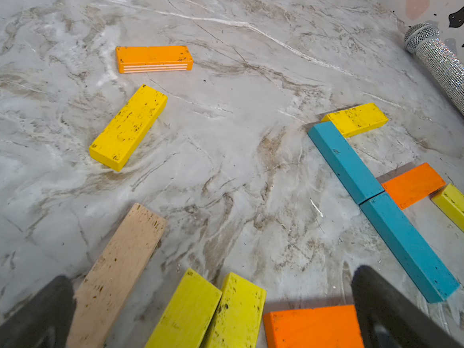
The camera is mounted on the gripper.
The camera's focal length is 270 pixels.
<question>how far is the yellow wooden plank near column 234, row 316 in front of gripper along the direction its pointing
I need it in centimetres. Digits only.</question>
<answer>4.6</answer>
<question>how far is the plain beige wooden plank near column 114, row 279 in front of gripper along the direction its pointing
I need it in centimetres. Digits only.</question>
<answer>5.5</answer>
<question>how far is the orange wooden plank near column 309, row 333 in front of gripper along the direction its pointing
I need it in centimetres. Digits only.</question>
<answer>4.5</answer>
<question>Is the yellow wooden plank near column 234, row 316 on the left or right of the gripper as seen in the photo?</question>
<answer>right</answer>
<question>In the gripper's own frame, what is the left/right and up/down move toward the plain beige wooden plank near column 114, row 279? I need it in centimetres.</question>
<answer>left by 5.8 / down by 7.0</answer>
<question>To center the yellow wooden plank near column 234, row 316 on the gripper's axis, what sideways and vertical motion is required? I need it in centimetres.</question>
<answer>right by 2.1 / down by 9.4</answer>
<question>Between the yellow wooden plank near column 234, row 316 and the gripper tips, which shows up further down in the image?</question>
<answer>the yellow wooden plank near column 234, row 316</answer>
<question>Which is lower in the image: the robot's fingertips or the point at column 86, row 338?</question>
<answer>the point at column 86, row 338</answer>
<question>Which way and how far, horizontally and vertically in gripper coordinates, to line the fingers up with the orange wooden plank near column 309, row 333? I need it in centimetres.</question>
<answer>right by 7.4 / down by 11.0</answer>
